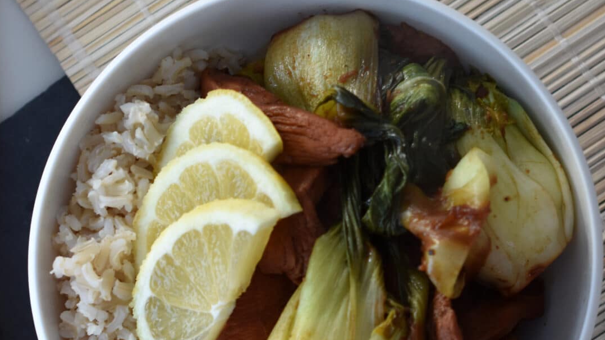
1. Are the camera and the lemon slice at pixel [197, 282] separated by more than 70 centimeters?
No
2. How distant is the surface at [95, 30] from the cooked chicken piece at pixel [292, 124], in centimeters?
11.4 centimeters
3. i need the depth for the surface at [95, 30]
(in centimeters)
46.7 centimeters
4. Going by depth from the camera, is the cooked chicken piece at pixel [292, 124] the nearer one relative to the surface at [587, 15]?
Yes
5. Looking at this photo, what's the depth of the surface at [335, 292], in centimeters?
37.7 centimeters
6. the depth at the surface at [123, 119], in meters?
0.415 meters
